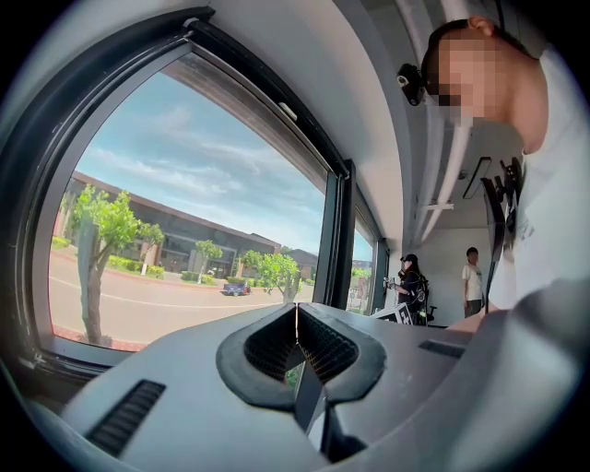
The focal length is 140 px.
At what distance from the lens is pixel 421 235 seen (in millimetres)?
2112

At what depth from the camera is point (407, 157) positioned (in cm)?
78.9

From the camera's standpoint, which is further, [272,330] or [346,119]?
[346,119]

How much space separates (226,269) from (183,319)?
15.8 cm

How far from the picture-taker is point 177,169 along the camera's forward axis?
0.770ft

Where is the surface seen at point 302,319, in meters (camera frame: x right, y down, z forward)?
(0.005, 0.063, 0.096)

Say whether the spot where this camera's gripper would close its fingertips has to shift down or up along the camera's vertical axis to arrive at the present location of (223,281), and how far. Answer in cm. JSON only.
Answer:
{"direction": "down", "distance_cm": 6.4}

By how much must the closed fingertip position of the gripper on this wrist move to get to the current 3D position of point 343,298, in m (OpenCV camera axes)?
(0.193, 0.217, 0.445)

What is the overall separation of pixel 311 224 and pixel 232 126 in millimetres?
454

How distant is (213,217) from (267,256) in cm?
19.7

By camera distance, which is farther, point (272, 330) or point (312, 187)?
point (312, 187)

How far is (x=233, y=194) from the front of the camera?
0.344 m

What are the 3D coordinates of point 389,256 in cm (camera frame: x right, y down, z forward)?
(193.2, 44.4, 257.8)

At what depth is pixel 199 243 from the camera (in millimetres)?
280

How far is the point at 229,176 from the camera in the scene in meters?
0.330

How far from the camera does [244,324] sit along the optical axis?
71mm

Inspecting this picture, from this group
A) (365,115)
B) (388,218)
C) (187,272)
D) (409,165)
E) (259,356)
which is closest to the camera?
(259,356)

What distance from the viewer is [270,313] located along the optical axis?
8.8 cm

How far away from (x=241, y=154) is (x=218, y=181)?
11.2 centimetres

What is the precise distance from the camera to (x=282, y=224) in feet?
1.555

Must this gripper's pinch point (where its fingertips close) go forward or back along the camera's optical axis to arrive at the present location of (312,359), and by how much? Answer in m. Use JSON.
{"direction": "back", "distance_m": 0.028}

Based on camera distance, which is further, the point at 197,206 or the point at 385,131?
the point at 385,131

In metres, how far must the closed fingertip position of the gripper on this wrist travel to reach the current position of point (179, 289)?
0.302

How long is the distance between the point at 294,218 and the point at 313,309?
43.8 cm

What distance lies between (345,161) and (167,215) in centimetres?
81.6

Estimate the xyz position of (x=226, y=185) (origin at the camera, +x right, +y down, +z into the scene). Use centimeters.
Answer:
(-18.1, -12.8, 32.7)

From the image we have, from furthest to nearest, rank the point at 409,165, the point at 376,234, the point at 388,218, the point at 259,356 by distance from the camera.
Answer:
the point at 376,234 → the point at 388,218 → the point at 409,165 → the point at 259,356
